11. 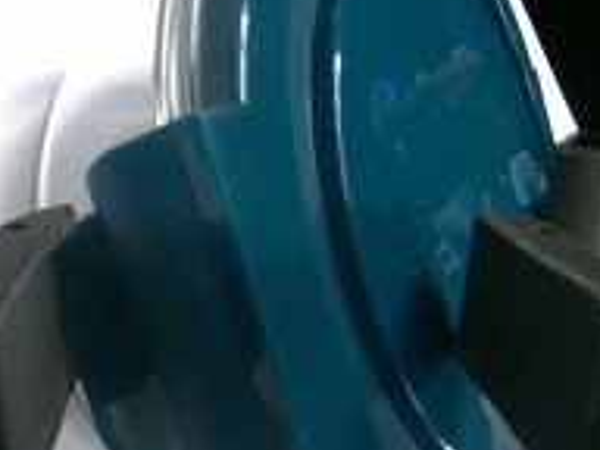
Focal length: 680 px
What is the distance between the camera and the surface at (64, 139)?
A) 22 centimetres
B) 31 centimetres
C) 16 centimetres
C)
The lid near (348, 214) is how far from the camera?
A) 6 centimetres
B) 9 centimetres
B)
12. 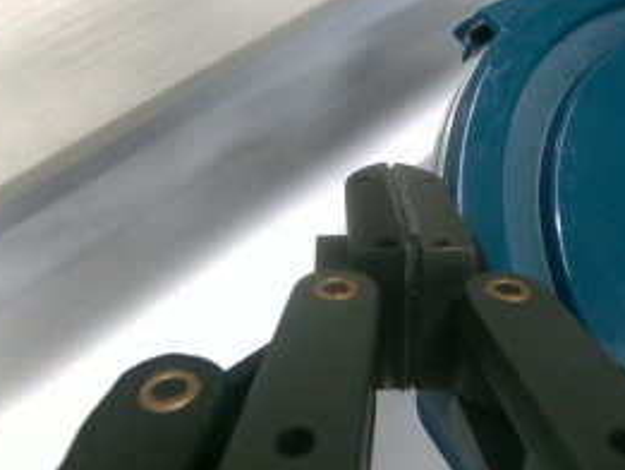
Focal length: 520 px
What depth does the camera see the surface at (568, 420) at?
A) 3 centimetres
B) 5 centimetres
B)
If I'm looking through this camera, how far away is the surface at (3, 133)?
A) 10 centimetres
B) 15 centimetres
B)
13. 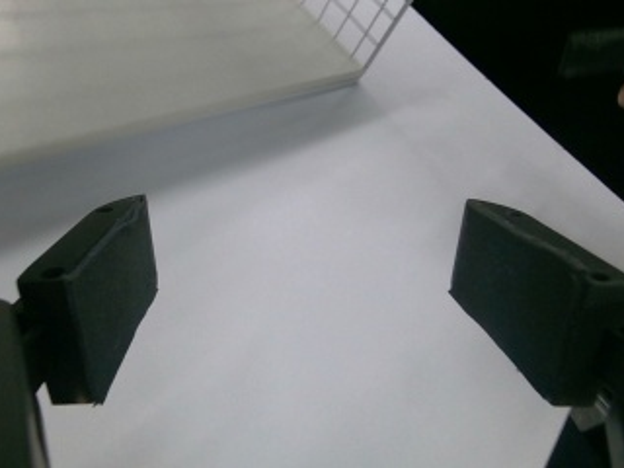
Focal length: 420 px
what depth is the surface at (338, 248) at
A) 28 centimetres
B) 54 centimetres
A)
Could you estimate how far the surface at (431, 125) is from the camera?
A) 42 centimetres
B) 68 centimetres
A)
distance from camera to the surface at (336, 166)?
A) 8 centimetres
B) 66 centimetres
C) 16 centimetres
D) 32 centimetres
D)
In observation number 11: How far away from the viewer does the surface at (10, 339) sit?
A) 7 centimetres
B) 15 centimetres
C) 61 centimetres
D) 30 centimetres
A)
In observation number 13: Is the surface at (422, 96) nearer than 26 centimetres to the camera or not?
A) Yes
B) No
B)
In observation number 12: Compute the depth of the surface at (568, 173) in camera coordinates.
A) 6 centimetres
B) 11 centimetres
B)
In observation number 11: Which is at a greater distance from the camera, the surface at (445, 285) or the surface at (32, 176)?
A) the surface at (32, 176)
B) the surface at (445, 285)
A)
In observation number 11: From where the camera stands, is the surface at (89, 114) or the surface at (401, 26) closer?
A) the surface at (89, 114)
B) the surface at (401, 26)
B)
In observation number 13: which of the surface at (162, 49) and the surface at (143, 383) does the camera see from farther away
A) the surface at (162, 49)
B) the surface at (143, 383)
A)
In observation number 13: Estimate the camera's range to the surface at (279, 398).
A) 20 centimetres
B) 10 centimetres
A)
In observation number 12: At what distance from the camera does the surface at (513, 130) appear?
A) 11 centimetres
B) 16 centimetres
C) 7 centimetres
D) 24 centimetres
A)
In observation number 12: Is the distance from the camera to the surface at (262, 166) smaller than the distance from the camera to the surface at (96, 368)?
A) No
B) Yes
A)
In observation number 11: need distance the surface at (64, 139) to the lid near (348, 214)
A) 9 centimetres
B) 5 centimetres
A)
